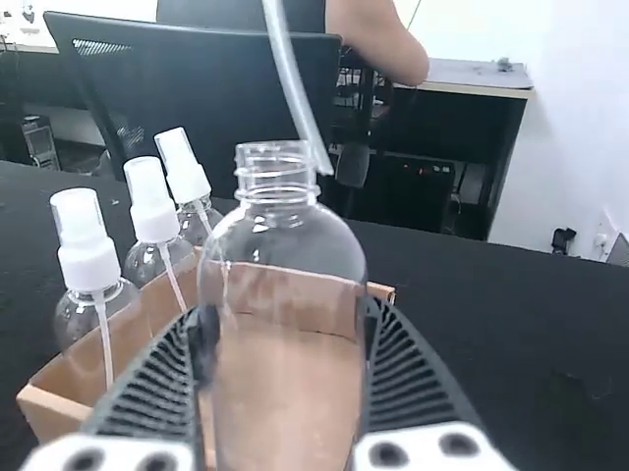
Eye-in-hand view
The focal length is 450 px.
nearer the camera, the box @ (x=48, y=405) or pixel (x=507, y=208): the box @ (x=48, y=405)
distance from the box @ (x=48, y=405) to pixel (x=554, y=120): 167cm
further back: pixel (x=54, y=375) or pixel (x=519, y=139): pixel (x=519, y=139)
